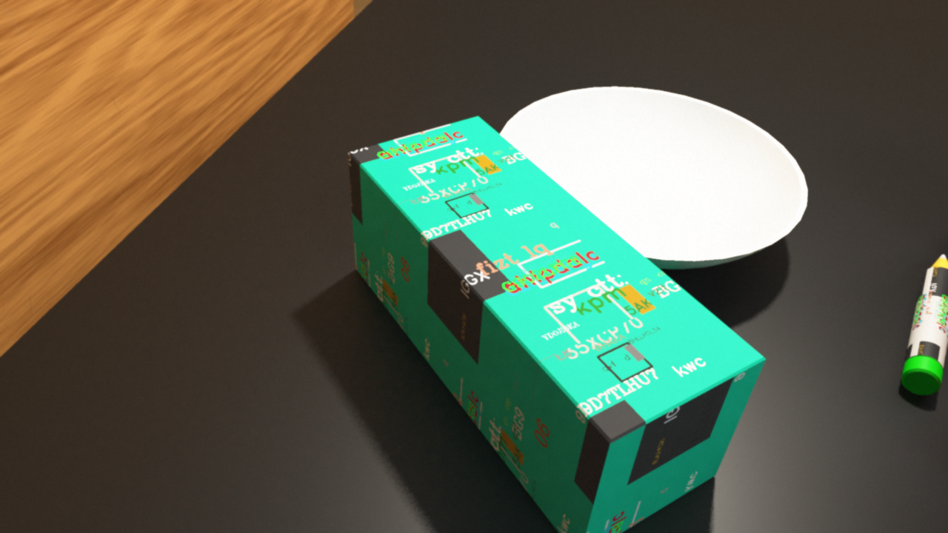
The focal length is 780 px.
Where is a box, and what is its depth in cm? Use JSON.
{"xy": [547, 326], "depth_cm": 28.1}
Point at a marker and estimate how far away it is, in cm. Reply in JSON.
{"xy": [929, 333], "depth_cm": 37.0}
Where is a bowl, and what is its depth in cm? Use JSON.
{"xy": [666, 172], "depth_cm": 48.4}
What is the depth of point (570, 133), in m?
0.488
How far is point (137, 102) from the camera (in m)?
0.630
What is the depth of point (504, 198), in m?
0.339
